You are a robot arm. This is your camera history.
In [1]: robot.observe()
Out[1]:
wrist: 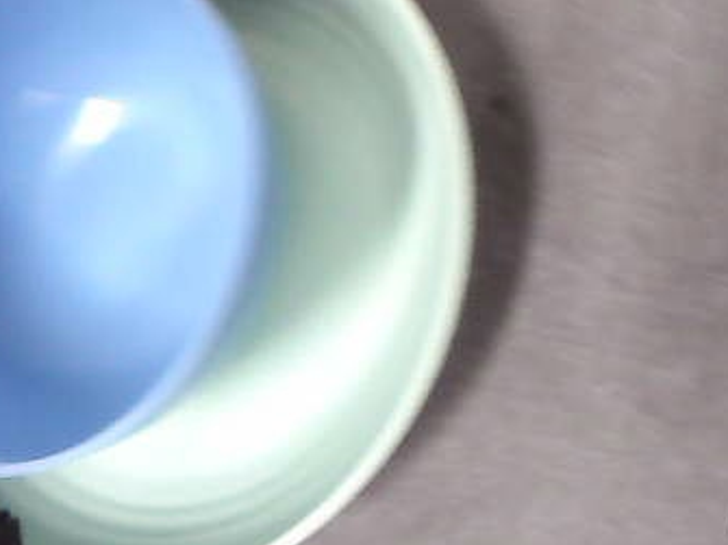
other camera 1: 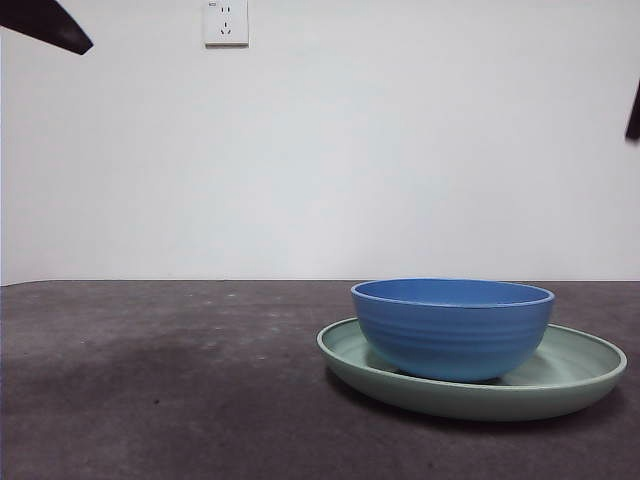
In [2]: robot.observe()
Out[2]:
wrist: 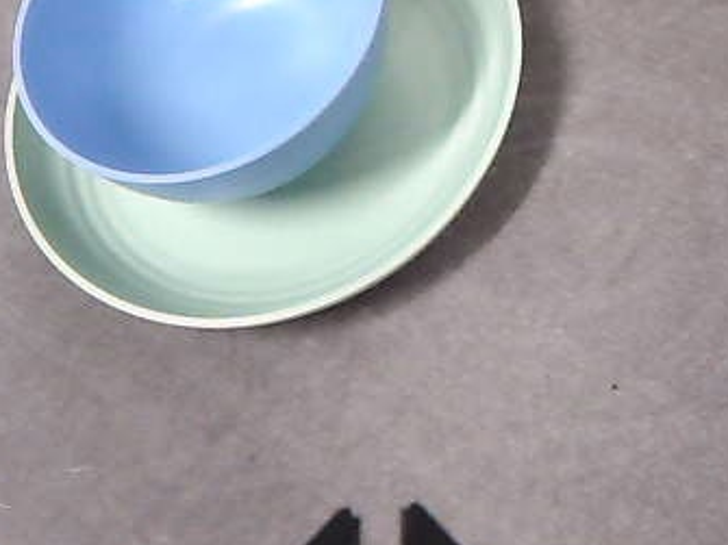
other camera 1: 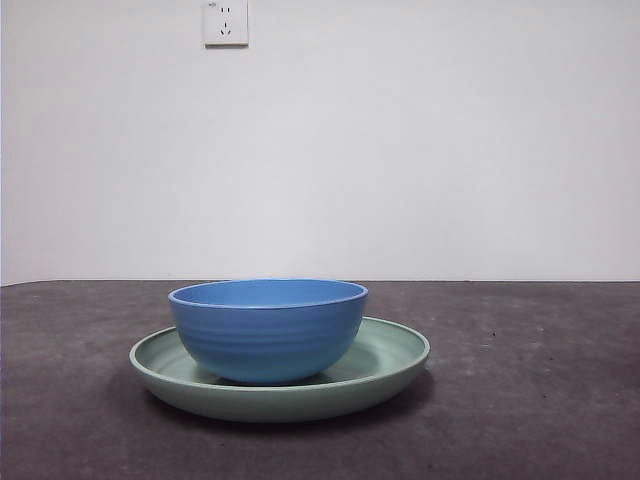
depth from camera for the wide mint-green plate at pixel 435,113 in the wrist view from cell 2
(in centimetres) 36.5cm
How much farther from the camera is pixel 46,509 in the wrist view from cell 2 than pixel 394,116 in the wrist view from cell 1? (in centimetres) 6.5cm
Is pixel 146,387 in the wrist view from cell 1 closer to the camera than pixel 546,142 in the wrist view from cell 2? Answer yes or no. Yes
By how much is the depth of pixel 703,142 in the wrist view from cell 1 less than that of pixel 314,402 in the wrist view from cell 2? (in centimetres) 8.7cm
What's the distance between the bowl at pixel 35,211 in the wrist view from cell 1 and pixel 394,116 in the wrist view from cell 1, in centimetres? 11.9cm
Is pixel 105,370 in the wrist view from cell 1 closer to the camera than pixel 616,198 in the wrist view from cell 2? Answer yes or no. Yes
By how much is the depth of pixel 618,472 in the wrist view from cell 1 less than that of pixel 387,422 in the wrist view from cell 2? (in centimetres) 8.2cm
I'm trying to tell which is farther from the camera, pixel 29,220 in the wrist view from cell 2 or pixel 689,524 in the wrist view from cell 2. Pixel 29,220 in the wrist view from cell 2
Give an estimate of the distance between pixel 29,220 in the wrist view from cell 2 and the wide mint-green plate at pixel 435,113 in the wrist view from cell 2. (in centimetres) 15.7cm
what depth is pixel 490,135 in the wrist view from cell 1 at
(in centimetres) 27.1cm
